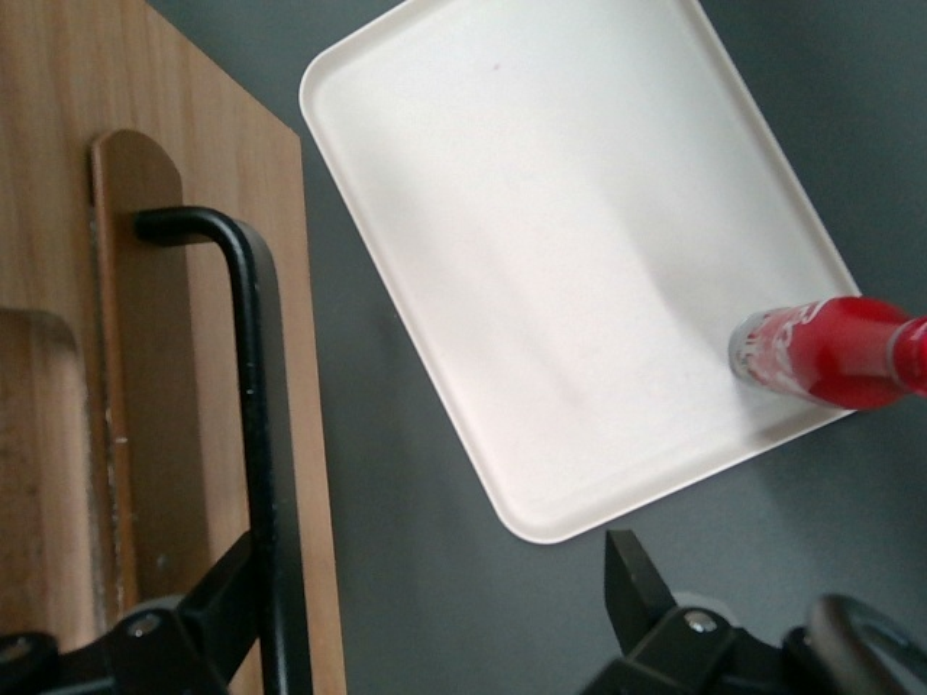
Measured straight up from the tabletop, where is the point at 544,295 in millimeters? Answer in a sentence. It's 0 millimeters up.
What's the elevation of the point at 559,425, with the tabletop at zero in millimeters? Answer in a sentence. It's 0 millimeters up.
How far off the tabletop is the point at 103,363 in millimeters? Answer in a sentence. It's 274 millimeters up.
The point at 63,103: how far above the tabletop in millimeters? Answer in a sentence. Its height is 273 millimeters.
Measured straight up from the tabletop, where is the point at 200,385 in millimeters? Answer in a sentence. It's 239 millimeters up.
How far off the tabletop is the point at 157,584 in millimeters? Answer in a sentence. It's 270 millimeters up.
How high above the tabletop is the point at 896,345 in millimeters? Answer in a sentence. Its height is 171 millimeters.
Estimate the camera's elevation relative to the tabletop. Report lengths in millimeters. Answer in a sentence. It's 391 millimeters up.
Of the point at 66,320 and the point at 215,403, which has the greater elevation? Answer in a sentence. It's the point at 66,320.
